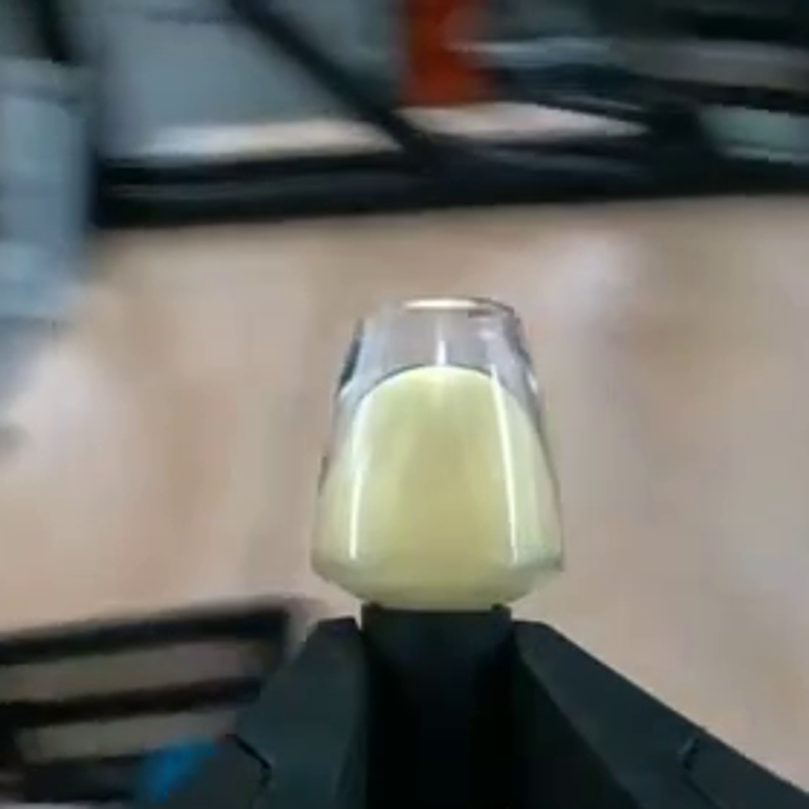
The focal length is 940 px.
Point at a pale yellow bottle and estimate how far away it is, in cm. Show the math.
Location: (434, 538)
Edges: (330, 453), (547, 453)
Size in the image = 547 - 330 = 217 px
Real size ~ 2.3 cm
Distance from the camera = focal length * real size / size in the image = 940 * 2.3 / 217 = 10.0 cm
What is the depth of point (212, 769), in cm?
6.9
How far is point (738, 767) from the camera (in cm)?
7.0
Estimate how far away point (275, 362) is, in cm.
45.9
